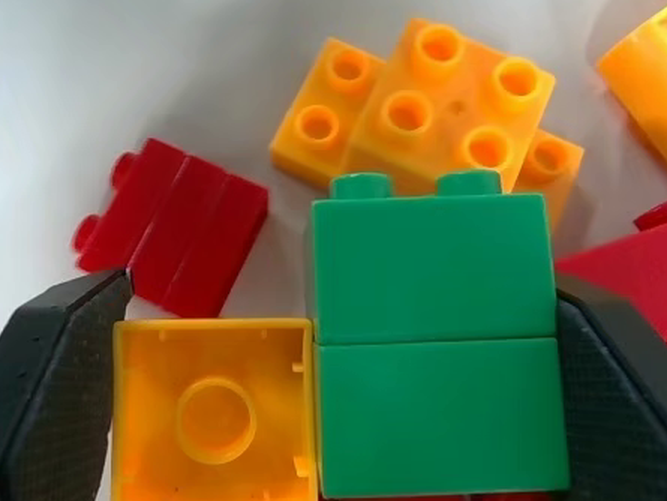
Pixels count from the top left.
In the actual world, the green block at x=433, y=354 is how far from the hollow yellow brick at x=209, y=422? around 3.4cm
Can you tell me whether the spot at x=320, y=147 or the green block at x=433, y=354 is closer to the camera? the green block at x=433, y=354
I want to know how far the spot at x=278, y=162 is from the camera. around 13.2cm
